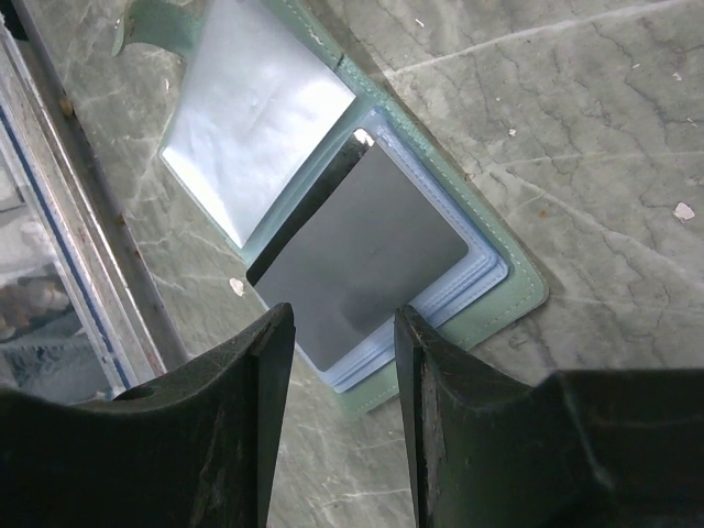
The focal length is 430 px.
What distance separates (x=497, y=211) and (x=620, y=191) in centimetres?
3.4

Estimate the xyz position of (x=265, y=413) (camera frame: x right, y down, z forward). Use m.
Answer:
(-0.024, 0.039, 0.110)

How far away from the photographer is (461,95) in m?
0.131

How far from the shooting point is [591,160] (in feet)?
0.380

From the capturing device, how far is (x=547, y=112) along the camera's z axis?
4.69 inches

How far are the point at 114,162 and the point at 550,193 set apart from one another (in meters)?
0.240

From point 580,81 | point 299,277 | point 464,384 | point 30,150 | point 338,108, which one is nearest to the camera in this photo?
point 464,384

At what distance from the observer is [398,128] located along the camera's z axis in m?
0.143

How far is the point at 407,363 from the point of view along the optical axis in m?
0.118

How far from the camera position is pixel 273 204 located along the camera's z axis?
177 millimetres

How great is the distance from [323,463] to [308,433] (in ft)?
0.055

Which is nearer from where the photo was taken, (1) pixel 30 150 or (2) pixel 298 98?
(2) pixel 298 98

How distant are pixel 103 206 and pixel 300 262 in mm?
195

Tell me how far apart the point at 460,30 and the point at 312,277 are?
9.8cm

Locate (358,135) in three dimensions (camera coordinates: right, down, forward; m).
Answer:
(-0.001, -0.042, 0.146)

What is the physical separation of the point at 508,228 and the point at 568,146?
0.028 meters

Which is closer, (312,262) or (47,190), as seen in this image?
(312,262)

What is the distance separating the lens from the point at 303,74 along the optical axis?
0.154 m

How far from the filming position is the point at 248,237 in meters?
0.192

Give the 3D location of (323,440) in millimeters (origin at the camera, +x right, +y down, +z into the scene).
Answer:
(-18, 88, 211)

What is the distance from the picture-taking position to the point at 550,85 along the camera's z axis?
0.383 feet

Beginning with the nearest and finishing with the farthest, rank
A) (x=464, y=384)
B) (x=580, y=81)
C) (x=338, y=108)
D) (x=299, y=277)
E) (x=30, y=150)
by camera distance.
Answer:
(x=464, y=384) → (x=580, y=81) → (x=338, y=108) → (x=299, y=277) → (x=30, y=150)

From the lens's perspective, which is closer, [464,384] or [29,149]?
[464,384]
